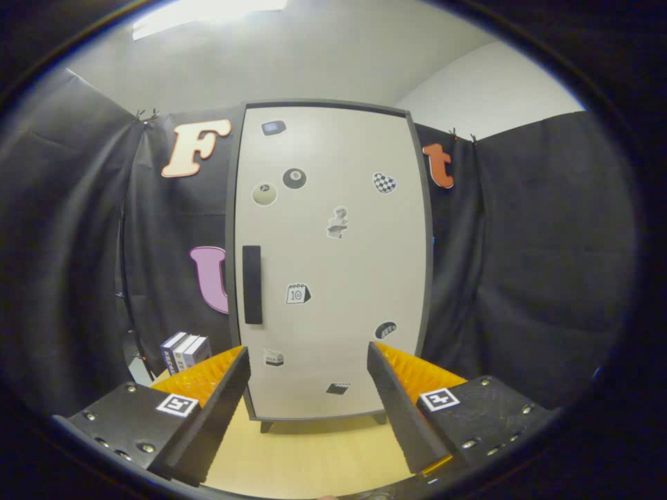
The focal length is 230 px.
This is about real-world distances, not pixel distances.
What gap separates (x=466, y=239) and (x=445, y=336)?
0.625 metres

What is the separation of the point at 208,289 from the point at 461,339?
1.401m

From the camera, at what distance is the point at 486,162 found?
3.593 ft

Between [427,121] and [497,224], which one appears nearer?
[497,224]

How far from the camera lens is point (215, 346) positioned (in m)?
0.797

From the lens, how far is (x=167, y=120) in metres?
0.759

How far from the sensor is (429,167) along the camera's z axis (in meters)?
1.093

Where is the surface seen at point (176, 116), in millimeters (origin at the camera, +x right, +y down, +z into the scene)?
(-789, -833, 774)

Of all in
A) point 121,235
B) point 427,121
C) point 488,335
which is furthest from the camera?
point 427,121

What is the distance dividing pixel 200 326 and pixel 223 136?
99.4 centimetres

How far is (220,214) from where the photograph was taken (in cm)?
83.6

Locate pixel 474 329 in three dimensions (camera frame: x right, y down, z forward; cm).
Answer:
(86.3, 52.5, 109.4)

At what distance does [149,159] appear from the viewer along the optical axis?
740 mm

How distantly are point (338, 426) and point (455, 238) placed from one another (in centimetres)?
111.5

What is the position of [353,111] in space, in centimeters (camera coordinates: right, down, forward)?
(4.7, -30.5, 36.0)

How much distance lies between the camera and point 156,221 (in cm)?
77.0

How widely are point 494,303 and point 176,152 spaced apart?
6.148 feet

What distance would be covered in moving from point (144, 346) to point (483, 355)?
181.6 cm

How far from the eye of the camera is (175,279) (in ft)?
2.563

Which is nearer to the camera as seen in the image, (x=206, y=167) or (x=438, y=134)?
(x=206, y=167)

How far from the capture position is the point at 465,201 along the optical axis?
3.732 feet

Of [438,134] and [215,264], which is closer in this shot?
[215,264]

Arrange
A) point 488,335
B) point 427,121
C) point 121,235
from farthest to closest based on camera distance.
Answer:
point 427,121, point 488,335, point 121,235
